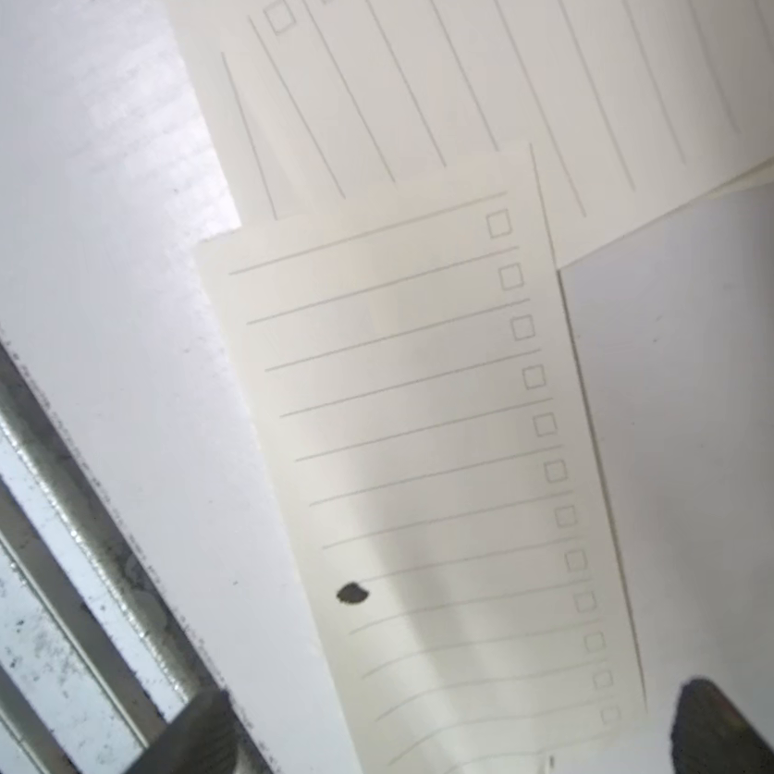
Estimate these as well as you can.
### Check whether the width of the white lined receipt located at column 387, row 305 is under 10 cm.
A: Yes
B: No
A

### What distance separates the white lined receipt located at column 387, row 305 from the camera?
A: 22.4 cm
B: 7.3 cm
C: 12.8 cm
C

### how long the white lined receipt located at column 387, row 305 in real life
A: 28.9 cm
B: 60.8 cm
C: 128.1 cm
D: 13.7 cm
D

